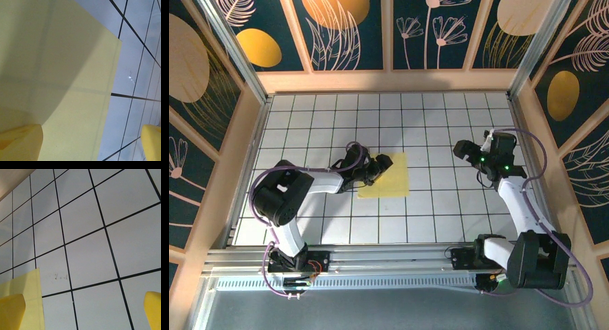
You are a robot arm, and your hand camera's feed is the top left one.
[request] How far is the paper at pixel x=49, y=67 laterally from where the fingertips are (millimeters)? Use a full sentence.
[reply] The horizontal offset in the image from the tool tip to the paper at pixel x=49, y=67 is 30 mm to the left.
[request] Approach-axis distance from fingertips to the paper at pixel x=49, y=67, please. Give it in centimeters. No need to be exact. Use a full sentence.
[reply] The along-axis distance from the fingertips to the paper at pixel x=49, y=67 works out to 2 cm.
